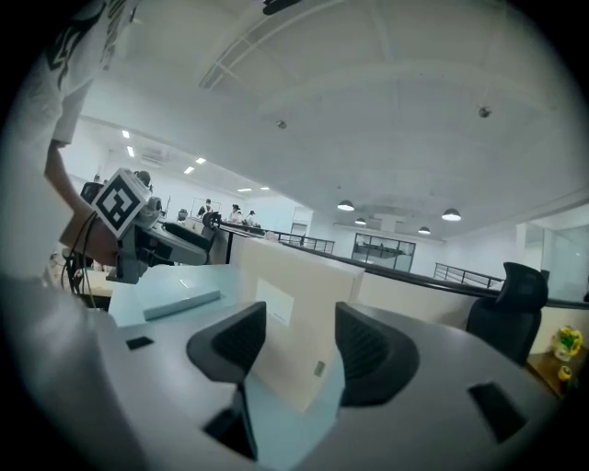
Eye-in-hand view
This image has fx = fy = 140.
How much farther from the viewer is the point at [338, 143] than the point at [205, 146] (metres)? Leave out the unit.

0.96

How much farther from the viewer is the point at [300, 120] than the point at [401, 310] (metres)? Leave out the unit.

2.05

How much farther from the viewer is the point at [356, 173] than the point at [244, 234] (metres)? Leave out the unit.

2.92

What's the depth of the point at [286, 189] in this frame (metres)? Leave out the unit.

3.92

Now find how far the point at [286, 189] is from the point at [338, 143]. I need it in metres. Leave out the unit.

1.86

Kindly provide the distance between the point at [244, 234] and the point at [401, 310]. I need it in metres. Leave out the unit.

1.14

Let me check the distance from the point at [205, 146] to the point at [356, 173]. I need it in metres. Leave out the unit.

4.07

